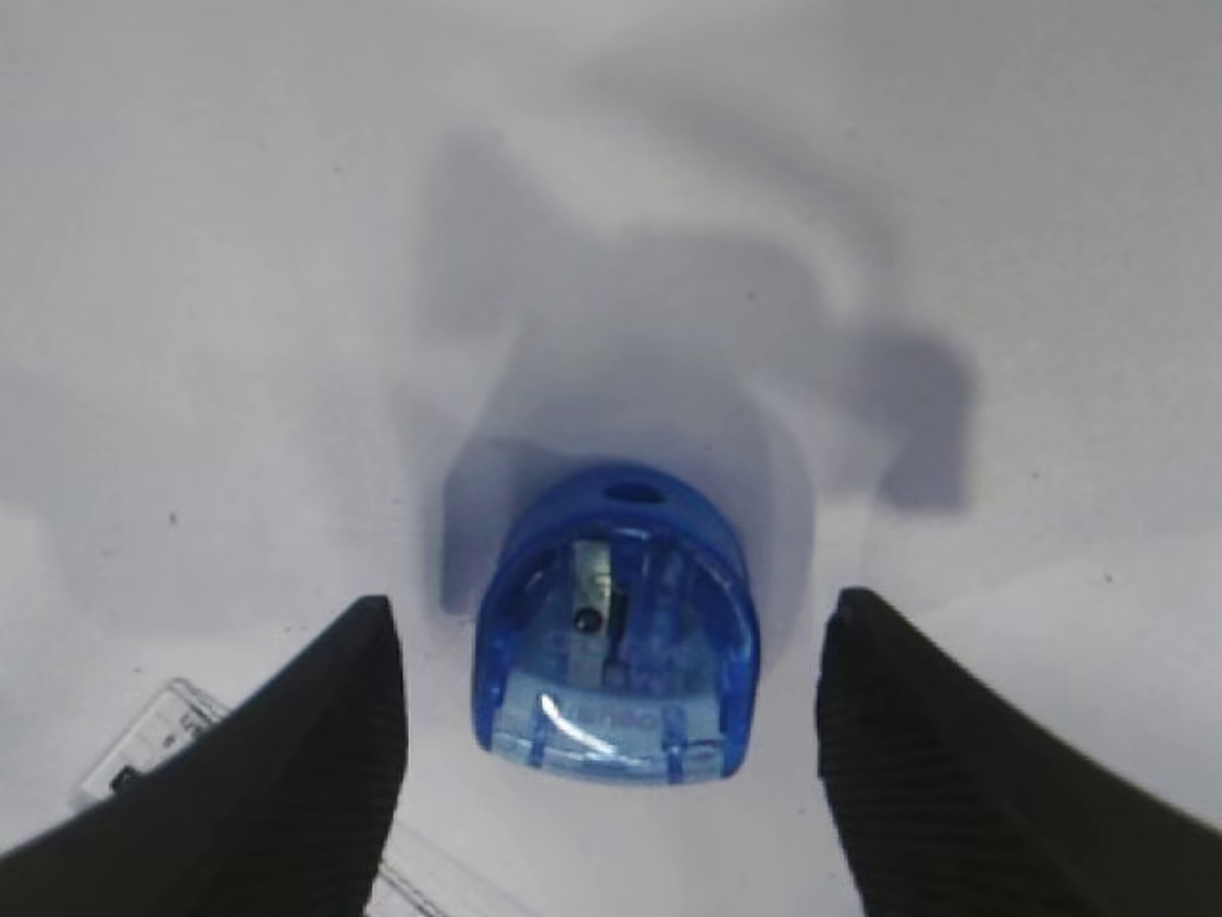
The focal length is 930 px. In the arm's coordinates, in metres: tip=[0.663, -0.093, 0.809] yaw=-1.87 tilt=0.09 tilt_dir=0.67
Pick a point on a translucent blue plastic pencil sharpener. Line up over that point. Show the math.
Translucent blue plastic pencil sharpener: pixel (615, 648)
Going straight down, the gripper lands at: (605, 618)
Offset right in the picture ≈ 0.001 m
Offset up in the picture ≈ -0.003 m
Picture right, in the arm's axes = (cos(yaw), sin(yaw)) = (cos(-1.87), sin(-1.87)) = (-0.295, -0.956)
Picture up, in the arm's axes = (-sin(yaw), cos(yaw)) = (0.956, -0.295)
Move = offset right × picture right + offset up × picture up = 0.001 × (-0.295, -0.956) + (-0.003) × (0.956, -0.295) = (-0.003, 0.000) m
Target = tip + move = (0.663, -0.093) + (-0.003, 0.000) = (0.660, -0.093) m
Length of the move = √((-0.003)² + 0.000²) = 0.003 m
Lined up before moving (within 0.02 m)? 0.003 < 0.02, so yes
